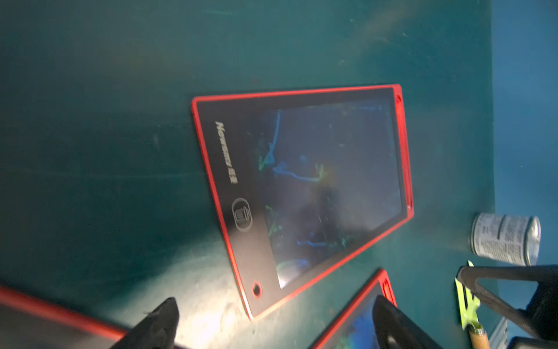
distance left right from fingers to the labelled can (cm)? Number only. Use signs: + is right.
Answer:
+34.5
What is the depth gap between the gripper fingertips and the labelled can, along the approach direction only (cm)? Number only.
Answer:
16.7
